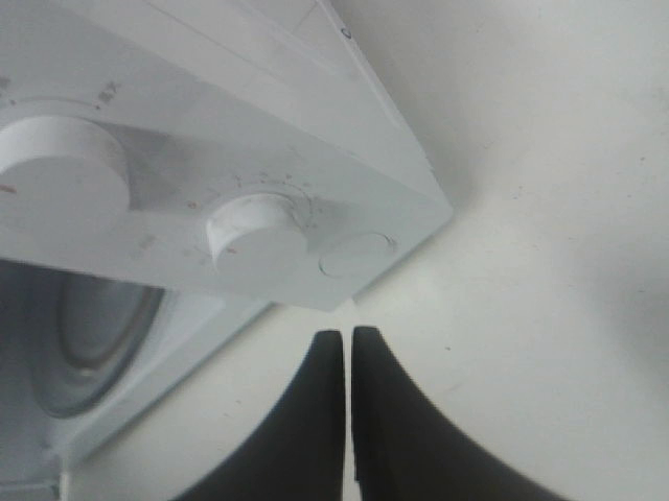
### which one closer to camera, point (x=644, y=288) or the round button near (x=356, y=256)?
Point (x=644, y=288)

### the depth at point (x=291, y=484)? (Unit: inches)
Approx. 2.5 inches

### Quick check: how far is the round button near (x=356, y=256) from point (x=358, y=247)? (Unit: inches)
Approx. 0.2 inches

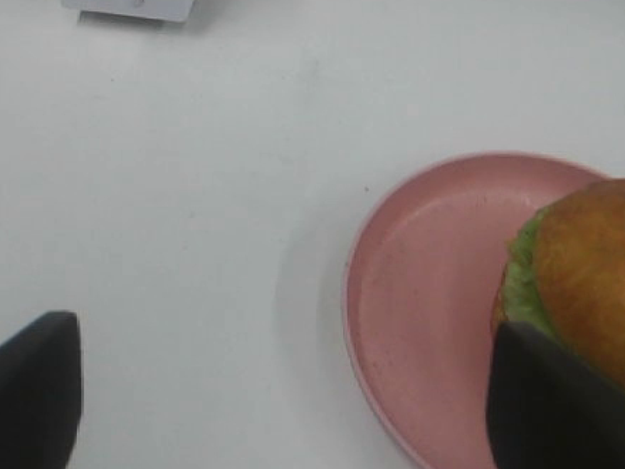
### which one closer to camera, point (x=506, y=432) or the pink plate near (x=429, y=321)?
Point (x=506, y=432)

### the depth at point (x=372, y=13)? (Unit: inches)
Approx. 20.3 inches

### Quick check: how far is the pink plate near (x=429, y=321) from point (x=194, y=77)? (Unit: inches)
Approx. 8.9 inches

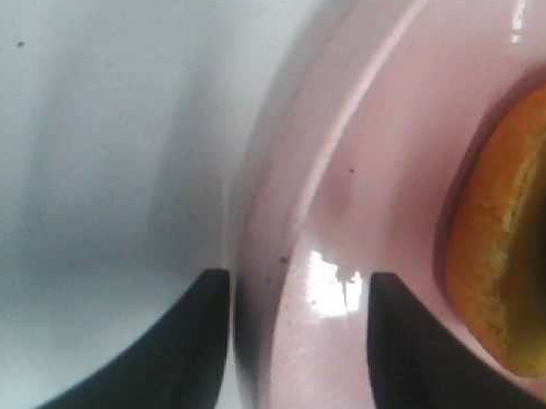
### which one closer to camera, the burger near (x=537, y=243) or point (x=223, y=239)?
Point (x=223, y=239)

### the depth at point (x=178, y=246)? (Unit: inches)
Approx. 4.9 inches

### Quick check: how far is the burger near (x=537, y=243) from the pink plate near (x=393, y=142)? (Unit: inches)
Approx. 2.1 inches

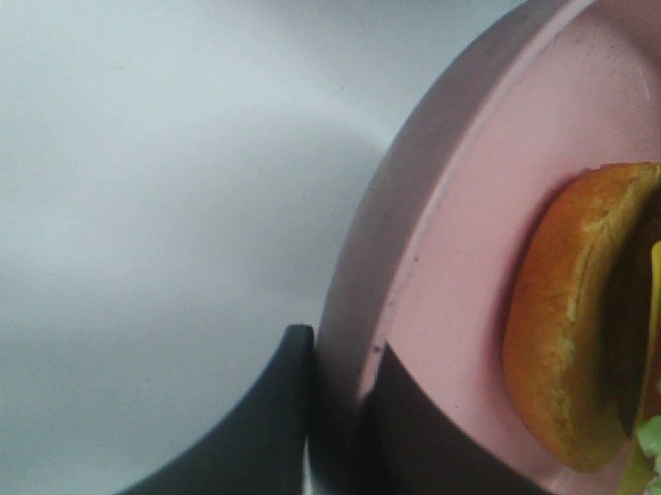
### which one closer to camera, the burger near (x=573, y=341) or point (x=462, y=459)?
Point (x=462, y=459)

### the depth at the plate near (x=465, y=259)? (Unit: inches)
Approx. 5.7 inches

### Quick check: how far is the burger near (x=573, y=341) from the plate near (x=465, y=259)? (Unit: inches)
Approx. 1.5 inches

